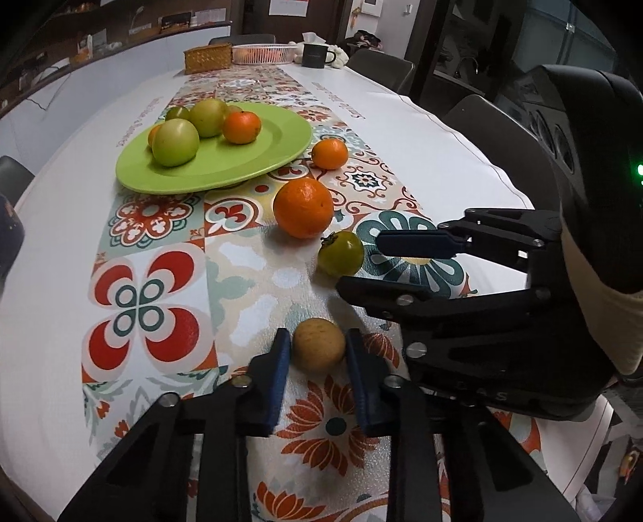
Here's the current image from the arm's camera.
What's farther from the viewpoint: the small brown fruit located at x=319, y=347 or pixel x=417, y=366?
The small brown fruit located at x=319, y=347

Depth to pixel x=171, y=213, please.
16.9 centimetres

How far is pixel x=305, y=482 from where the picture was taken?
8.7 centimetres

